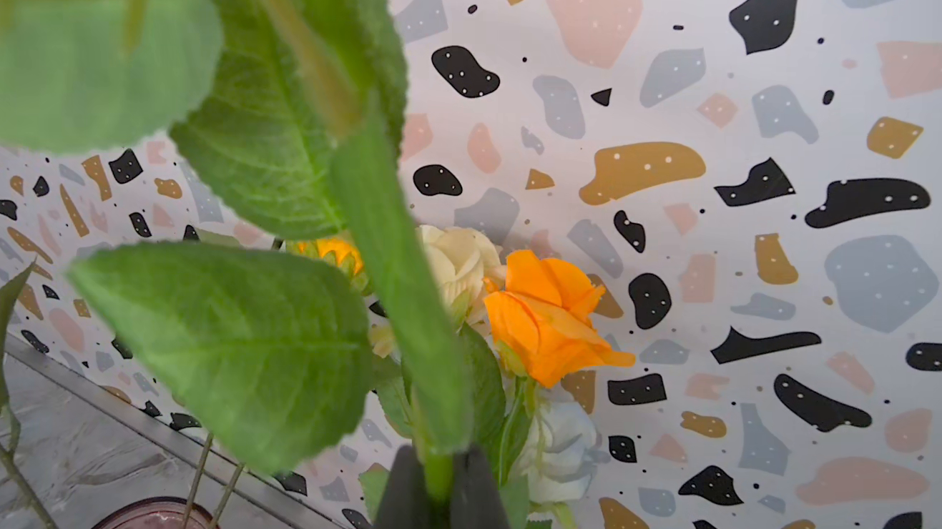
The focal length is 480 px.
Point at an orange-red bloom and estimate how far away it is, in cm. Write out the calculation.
Position in the image: (540, 310)
Edge pixels: (500, 341), (602, 295)
Span in the image = sqrt((602 - 500)^2 + (341 - 295)^2) = 112 px
Real span ≈ 5.6 cm
Depth = focal length * real span / span in the image = 480 * 5.6 / 112 = 24.0 cm
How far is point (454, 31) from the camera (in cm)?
32.4
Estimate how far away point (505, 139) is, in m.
0.340
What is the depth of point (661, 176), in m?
0.313
